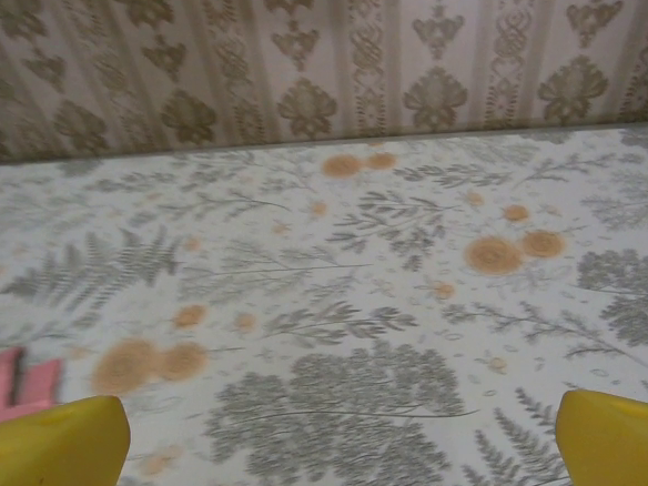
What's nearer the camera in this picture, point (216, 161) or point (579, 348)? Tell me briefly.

I'd say point (579, 348).

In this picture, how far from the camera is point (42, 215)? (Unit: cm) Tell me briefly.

The depth is 45.2 cm.

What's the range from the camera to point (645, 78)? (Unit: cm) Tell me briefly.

It's roughly 43.0 cm from the lens.

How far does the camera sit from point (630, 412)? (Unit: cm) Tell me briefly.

Maybe 7.6 cm.

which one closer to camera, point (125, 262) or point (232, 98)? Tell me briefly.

That's point (125, 262).

